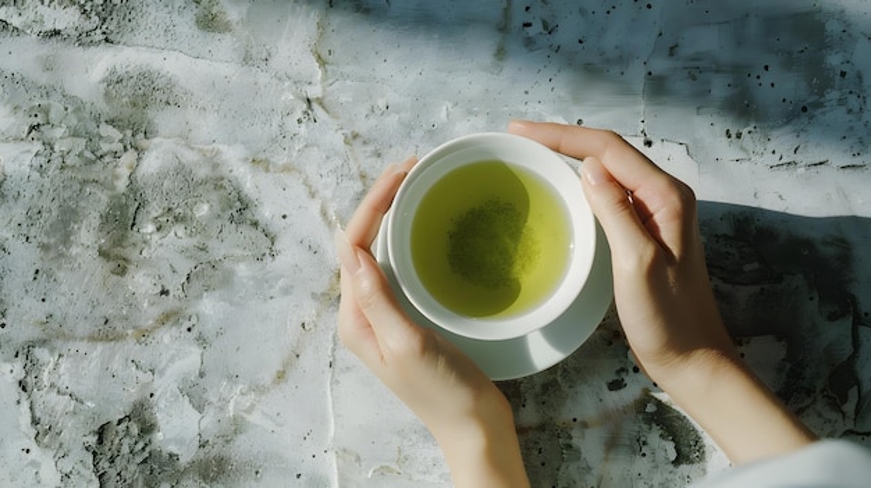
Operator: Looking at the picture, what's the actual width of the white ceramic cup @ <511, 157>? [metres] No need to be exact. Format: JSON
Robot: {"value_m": 0.11}
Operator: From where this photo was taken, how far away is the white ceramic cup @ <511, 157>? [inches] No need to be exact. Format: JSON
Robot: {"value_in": 27}
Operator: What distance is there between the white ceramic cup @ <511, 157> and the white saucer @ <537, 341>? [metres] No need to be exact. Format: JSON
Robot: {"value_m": 0.10}
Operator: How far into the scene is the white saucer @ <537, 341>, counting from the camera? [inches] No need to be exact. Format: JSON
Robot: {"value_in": 27}
